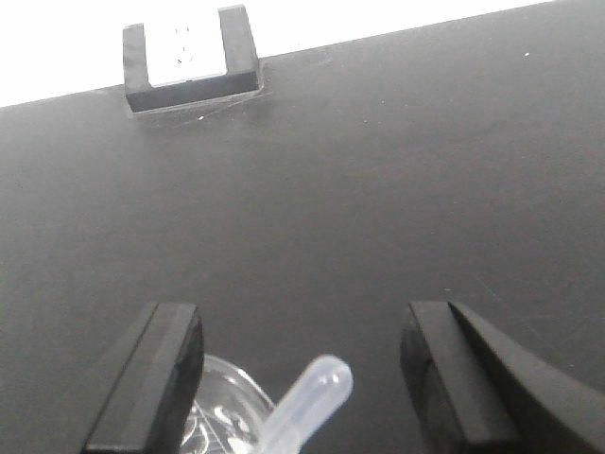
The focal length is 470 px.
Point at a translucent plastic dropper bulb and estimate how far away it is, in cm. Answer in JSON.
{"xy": [313, 392], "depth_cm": 11.8}
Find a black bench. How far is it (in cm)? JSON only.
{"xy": [379, 169], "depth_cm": 38.0}
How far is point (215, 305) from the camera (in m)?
0.301
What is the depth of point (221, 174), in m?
0.411
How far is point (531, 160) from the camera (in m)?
0.360
